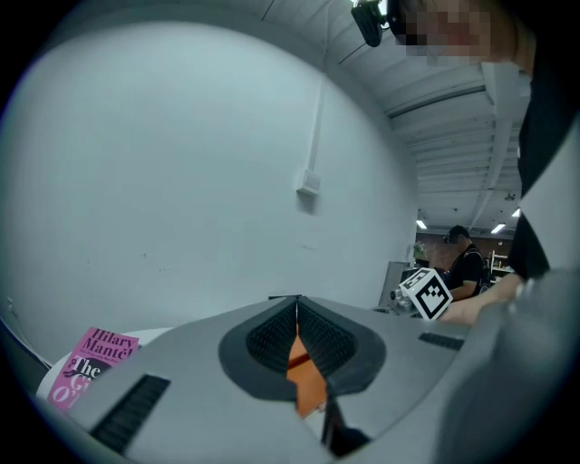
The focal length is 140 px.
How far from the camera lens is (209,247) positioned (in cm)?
39.5

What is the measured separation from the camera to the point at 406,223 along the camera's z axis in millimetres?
1268

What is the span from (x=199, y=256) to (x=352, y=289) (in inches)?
33.18

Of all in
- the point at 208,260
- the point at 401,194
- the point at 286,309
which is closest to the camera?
the point at 286,309

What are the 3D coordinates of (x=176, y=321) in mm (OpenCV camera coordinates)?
(-395, 310, 331)

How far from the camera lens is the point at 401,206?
116.7 cm

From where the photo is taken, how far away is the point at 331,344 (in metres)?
0.065

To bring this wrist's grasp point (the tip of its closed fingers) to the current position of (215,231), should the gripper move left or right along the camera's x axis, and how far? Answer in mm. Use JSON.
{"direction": "left", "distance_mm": 252}

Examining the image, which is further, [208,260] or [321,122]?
[321,122]

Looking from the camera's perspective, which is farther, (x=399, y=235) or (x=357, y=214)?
(x=399, y=235)

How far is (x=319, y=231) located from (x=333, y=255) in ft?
0.527

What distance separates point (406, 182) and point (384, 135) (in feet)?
2.096

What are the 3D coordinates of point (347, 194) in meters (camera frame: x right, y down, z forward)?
(0.302, -0.197, 0.700)

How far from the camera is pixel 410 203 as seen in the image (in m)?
1.359

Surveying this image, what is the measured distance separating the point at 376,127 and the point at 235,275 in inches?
57.70

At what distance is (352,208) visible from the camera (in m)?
0.729

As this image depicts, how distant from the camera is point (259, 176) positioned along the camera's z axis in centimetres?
46.2

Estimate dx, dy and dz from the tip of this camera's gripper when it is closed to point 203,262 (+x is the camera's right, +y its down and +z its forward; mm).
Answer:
(-290, 48, 276)

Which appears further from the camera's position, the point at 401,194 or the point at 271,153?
the point at 401,194

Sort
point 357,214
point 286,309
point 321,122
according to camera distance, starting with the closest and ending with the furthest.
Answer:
point 286,309 < point 321,122 < point 357,214

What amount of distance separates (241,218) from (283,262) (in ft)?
0.754

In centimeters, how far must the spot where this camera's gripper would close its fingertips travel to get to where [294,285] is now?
48.4

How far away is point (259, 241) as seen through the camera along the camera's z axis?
18.79 inches

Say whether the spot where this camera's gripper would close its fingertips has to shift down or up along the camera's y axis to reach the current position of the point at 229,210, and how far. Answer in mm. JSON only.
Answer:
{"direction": "up", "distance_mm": 118}

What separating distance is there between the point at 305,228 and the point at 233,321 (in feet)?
1.694

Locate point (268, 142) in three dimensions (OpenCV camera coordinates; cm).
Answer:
(-8.9, -33.7, 46.7)

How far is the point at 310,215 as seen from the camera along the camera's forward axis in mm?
581
